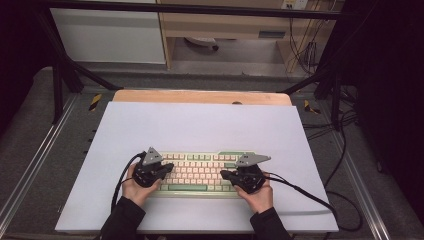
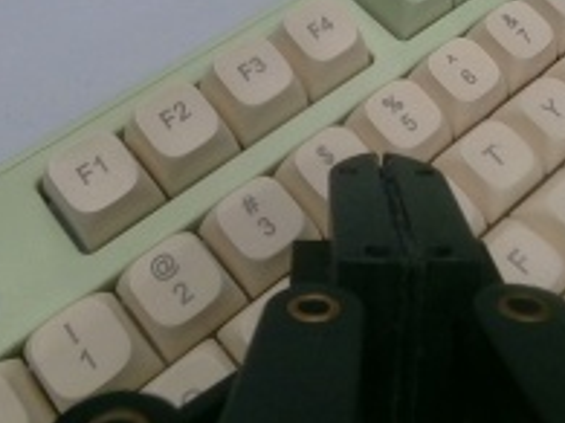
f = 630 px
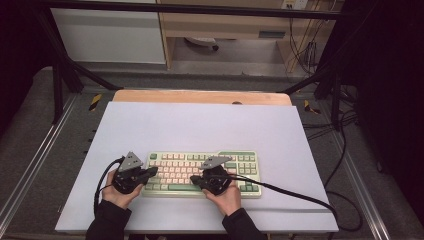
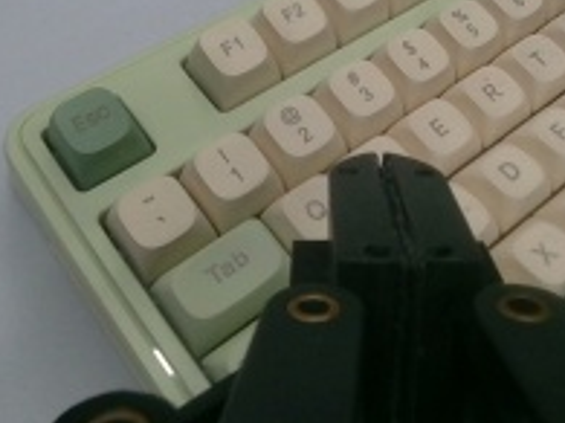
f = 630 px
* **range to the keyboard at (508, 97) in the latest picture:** 153 millimeters
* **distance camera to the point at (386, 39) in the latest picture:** 166 millimeters
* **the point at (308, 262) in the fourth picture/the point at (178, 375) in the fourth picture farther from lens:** The point at (178, 375) in the fourth picture
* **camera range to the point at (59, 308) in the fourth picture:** 158 millimeters
